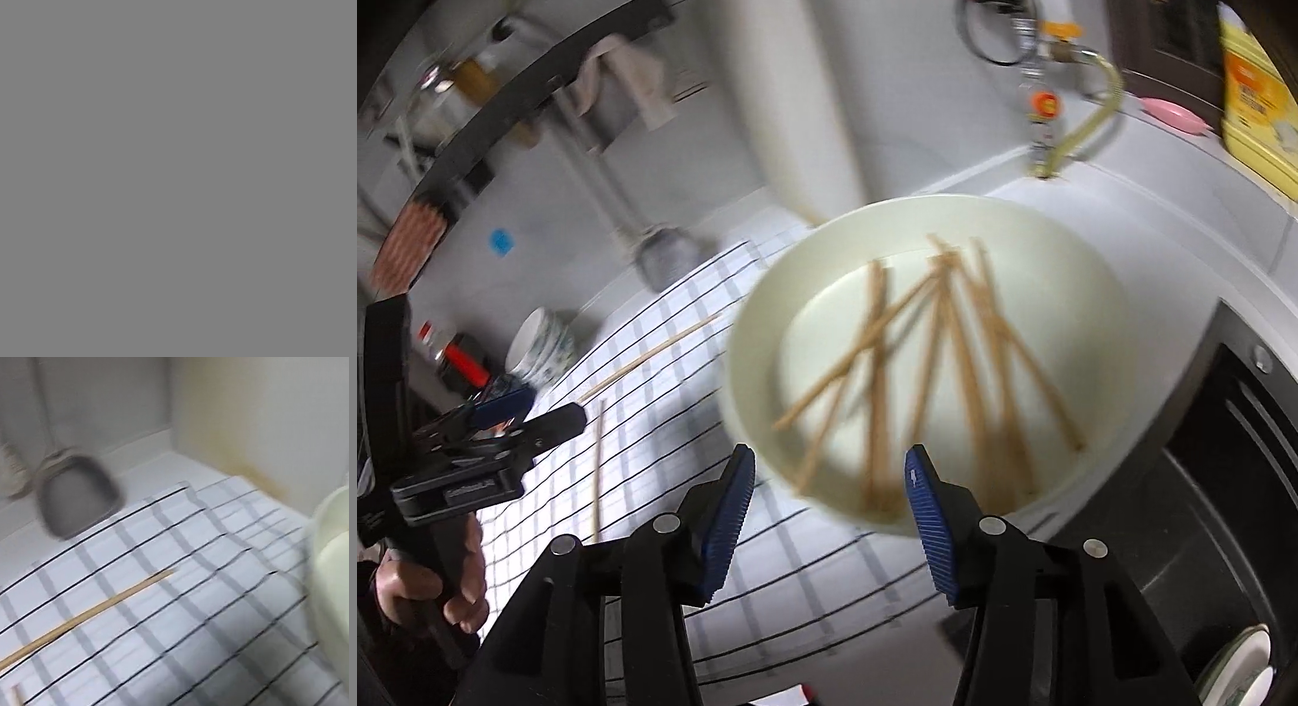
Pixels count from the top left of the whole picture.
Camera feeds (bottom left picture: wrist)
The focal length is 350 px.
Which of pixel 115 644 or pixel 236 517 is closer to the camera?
pixel 115 644

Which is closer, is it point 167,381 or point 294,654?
point 294,654

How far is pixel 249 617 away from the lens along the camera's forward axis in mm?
297

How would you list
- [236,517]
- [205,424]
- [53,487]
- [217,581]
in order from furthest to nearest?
[205,424], [236,517], [53,487], [217,581]

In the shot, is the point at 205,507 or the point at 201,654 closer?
the point at 201,654

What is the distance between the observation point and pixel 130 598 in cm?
32.7

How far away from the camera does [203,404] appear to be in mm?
453

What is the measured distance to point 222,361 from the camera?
394 mm

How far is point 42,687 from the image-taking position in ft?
0.854

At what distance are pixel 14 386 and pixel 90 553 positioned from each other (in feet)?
0.723

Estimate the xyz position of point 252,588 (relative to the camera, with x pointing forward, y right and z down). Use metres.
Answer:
(0.321, 0.074, 0.053)

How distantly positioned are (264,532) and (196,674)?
18.9 centimetres

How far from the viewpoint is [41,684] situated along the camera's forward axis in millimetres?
263

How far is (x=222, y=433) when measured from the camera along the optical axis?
452mm

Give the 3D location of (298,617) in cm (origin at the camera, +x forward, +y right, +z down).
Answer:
(29.3, 11.2, 7.6)

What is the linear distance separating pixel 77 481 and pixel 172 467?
0.177 meters

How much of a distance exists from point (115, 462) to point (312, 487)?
0.901 feet

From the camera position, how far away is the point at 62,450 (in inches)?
14.93

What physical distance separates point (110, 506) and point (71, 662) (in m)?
0.192

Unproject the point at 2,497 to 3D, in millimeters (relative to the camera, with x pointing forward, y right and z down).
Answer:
(407, -219, -54)

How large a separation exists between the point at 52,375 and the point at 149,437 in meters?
0.188

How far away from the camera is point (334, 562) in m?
0.311

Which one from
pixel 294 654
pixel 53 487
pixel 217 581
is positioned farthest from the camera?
pixel 53 487
